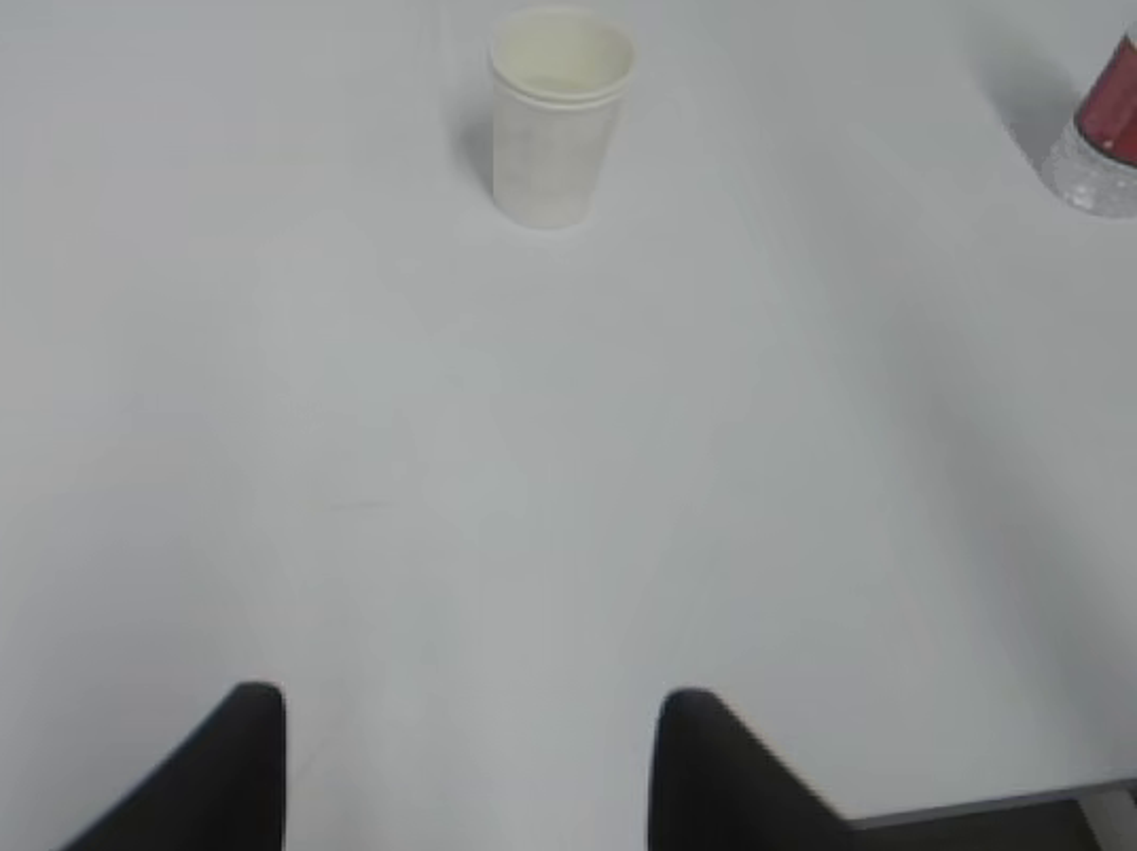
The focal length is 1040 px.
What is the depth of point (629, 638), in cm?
39.8
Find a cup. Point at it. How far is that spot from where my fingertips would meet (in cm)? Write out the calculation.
Where the fingertips would meet: at (479, 734), depth ≈ 12.0 cm
Cup: at (560, 60), depth ≈ 52.1 cm
Ahead = object depth - fingertip depth = 52.1 - 12.0 = 40.1 cm
Right of the fingertips ≈ 4.8 cm
Down from the fingertips ≈ -23.1 cm
Distance = sqrt(ahead^2 + right^2 + down^2) = sqrt(40.1^2 + 4.8^2 + (-23.1)^2) = 46.5 cm
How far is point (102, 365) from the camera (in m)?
0.47
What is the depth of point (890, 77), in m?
0.63
